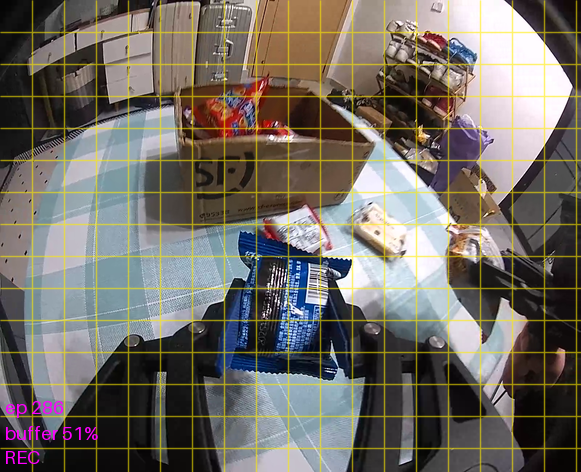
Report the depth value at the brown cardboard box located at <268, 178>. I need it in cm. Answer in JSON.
{"value_cm": 24.1}
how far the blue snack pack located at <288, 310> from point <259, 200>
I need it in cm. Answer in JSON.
{"value_cm": 18.4}
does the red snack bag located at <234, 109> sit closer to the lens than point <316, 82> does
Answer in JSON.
{"value": true}
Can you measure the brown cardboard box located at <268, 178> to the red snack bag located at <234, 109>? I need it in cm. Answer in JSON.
{"value_cm": 9.4}
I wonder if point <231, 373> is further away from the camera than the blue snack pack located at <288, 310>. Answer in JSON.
{"value": true}
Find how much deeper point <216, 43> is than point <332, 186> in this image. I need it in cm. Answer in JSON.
{"value_cm": 94.8}
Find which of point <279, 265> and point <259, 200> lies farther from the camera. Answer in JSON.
{"value": "point <259, 200>"}
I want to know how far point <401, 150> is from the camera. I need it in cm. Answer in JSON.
{"value_cm": 119.0}
